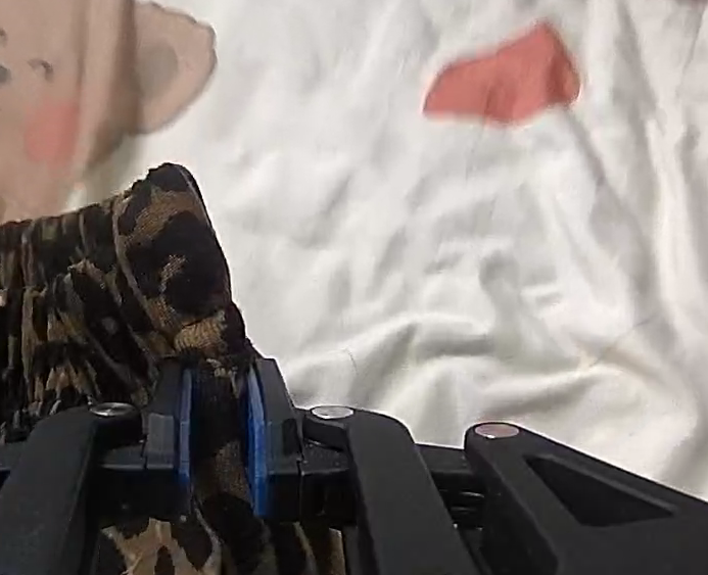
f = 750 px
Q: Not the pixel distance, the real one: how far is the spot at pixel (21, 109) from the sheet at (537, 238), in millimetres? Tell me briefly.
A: Approximately 237 mm.
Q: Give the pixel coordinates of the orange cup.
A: The camera can't see the orange cup from here.
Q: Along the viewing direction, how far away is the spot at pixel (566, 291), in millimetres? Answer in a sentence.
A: It's roughly 281 mm from the lens.
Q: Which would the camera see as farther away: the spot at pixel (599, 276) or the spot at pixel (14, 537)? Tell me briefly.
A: Looks like the spot at pixel (599, 276).
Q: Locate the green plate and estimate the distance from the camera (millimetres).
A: I can't spot any green plate.
